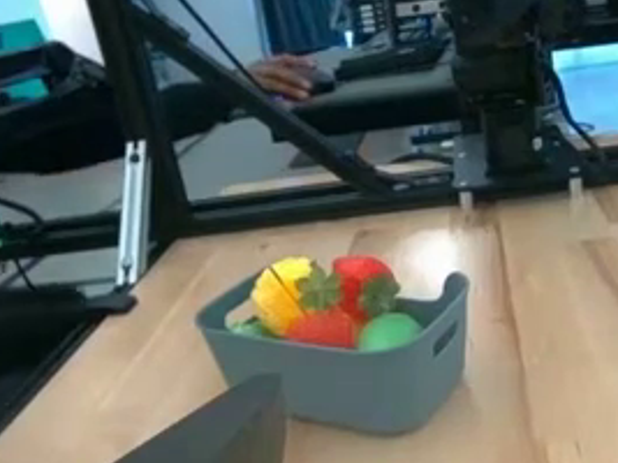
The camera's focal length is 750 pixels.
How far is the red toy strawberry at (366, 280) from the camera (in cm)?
44.0
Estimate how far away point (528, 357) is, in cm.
46.5
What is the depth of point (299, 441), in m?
0.421
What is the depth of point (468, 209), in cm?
73.6
